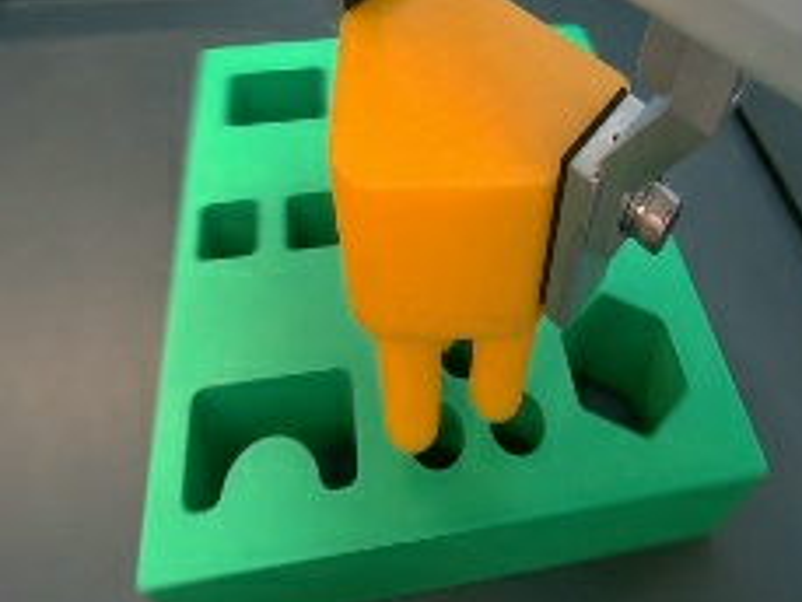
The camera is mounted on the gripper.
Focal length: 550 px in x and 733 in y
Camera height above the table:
24 centimetres
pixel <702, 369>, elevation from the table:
5 centimetres
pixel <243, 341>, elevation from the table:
5 centimetres
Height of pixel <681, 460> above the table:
5 centimetres
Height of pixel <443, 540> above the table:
4 centimetres
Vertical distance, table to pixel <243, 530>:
5 centimetres
